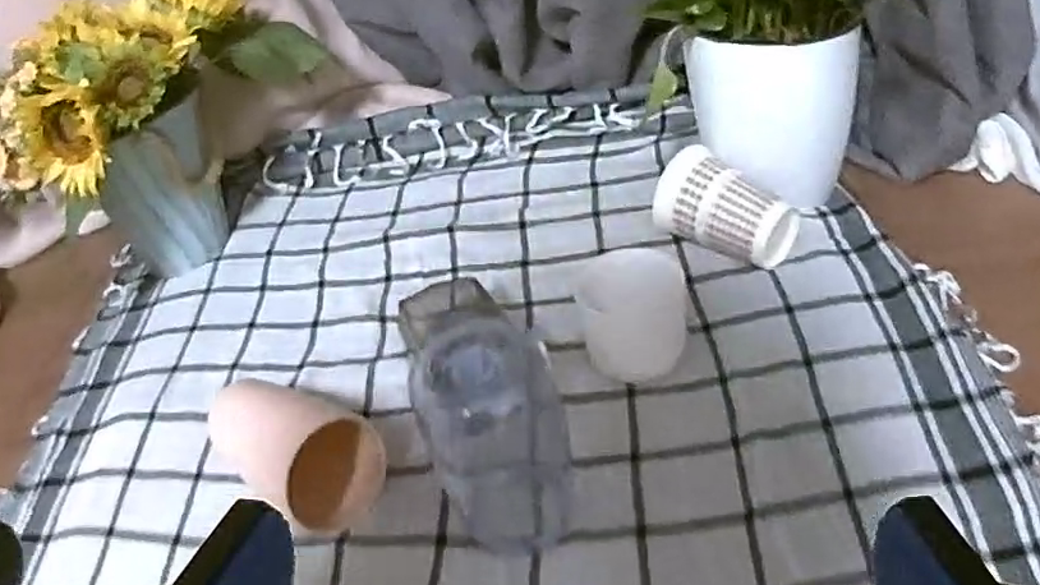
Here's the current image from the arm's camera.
Prompt: If you faced the camera, which of your ears, right or left, would be nearer to the sunflower vase?
a) right
b) left
Response: a

Prompt: Of the two upright gridlines in a rule-of-thirds overlay, which one, right or left, is closer to the white perforated cup?
a) left
b) right
Response: b

Prompt: Would a rightward swipe starting at the white perforated cup, as seen by the camera, head toward the sunflower vase?
a) yes
b) no
Response: b

Prompt: Which way should the white plant pot @ (773, 113) slide to get farther from the centre of the photo, left or right?
a) right
b) left
Response: a

Prompt: Would the white plant pot @ (773, 113) be right of centre in a horizontally flipped copy of this image?
a) no
b) yes
Response: a

